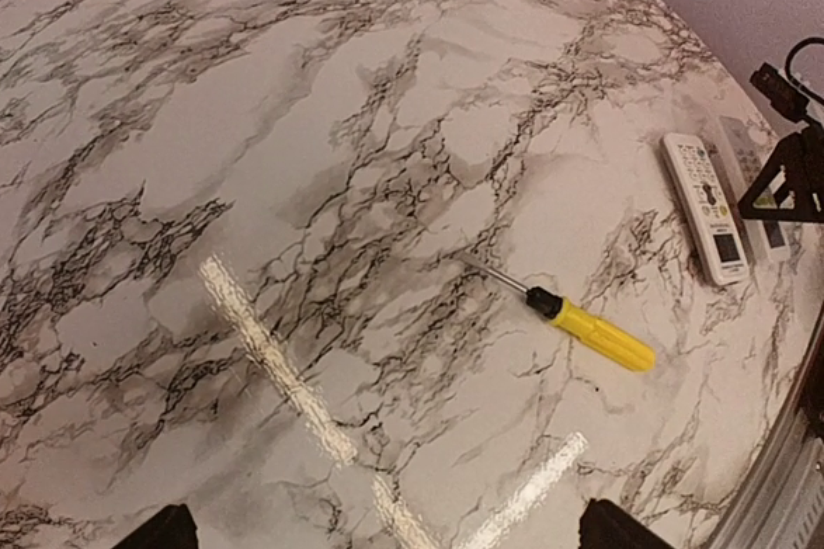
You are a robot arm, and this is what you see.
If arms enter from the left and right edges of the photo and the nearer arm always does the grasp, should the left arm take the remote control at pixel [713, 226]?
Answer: No.
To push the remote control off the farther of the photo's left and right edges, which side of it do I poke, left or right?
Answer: Right.
